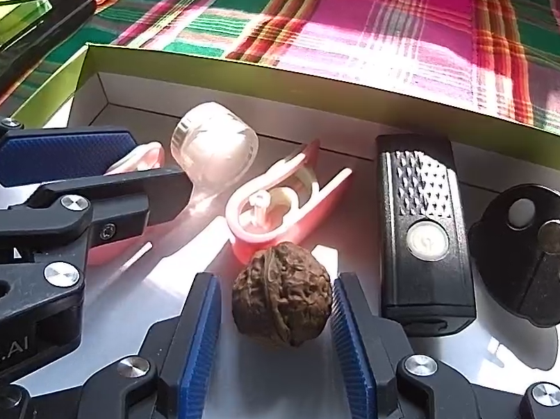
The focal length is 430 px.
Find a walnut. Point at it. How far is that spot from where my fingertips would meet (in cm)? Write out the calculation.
Where the fingertips would meet: pixel (274, 296), depth ≈ 12.9 cm
Walnut: pixel (283, 293), depth ≈ 10.7 cm
Forward = object depth - fingertip depth = 10.7 - 12.9 = -2.2 cm
Right of the fingertips ≈ 0.2 cm
Down from the fingertips ≈ -0.7 cm
Straight-line distance = √(forward² + right² + down²) = √((-2.2)² + 0.2² + (-0.7)²) = 2.3 cm
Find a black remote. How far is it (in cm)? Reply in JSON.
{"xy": [426, 268], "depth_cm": 11.0}
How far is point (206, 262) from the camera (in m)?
0.140
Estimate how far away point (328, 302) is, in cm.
10.9
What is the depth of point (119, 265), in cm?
14.0
